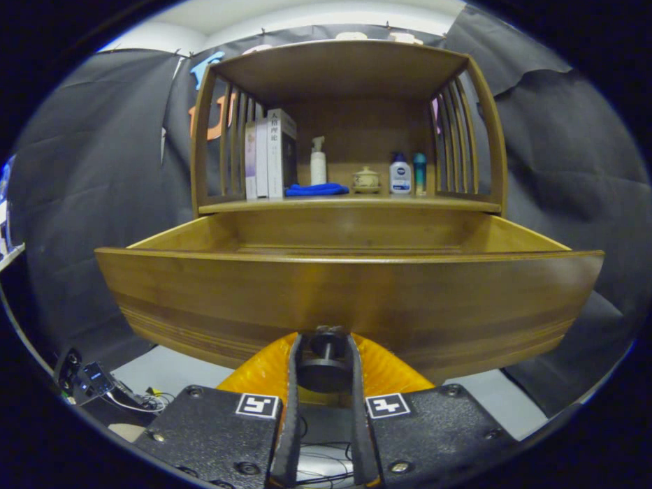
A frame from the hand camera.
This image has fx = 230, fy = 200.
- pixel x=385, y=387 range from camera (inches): 3.0
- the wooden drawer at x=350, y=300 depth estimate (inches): 5.2
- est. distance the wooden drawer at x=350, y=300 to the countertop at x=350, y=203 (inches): 8.2
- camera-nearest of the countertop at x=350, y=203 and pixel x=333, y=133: countertop at x=350, y=203
